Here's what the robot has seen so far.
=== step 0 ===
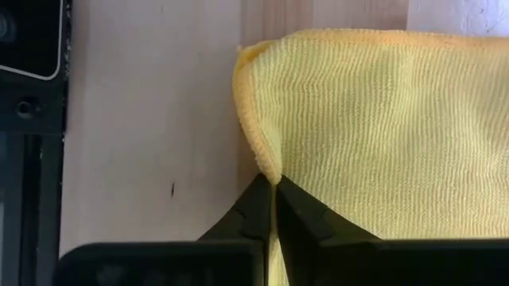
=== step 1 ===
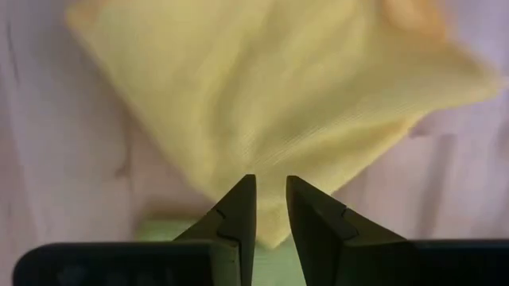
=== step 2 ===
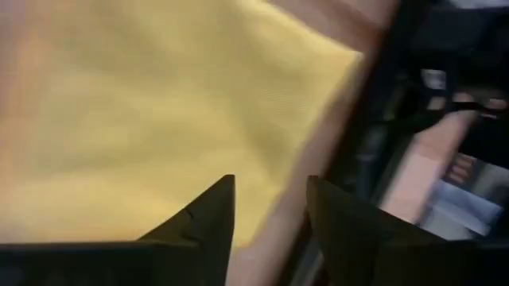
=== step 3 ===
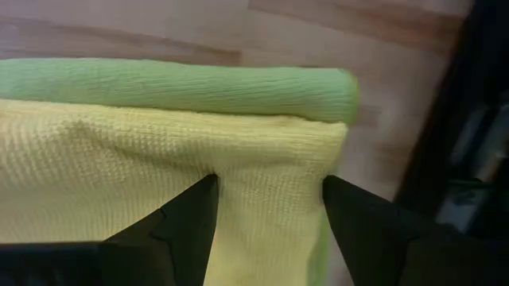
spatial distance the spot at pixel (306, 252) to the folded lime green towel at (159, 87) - 10.2 centimetres
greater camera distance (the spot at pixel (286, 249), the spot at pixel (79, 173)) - the spot at pixel (286, 249)
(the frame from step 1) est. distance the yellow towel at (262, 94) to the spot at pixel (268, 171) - 4.4 centimetres
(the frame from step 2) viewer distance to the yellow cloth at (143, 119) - 15.2 centimetres
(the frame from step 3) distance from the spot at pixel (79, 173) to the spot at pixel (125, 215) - 2.8 centimetres
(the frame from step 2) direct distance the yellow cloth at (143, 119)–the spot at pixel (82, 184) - 5.2 centimetres
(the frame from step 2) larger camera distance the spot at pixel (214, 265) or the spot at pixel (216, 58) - the spot at pixel (216, 58)
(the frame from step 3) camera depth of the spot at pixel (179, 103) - 10.4 centimetres
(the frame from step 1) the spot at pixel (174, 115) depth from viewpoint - 12.8 centimetres
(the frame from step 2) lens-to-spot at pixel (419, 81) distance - 19.1 centimetres
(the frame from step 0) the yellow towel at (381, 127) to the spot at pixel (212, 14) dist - 7.7 centimetres
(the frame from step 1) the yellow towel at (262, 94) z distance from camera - 13.8 centimetres
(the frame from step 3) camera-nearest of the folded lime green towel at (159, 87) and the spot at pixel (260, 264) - the folded lime green towel at (159, 87)
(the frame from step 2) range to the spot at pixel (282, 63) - 17.6 centimetres
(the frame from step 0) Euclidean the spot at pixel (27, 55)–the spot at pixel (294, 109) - 9.0 centimetres
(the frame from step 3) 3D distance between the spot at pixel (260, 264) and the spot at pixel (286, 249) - 1.7 centimetres
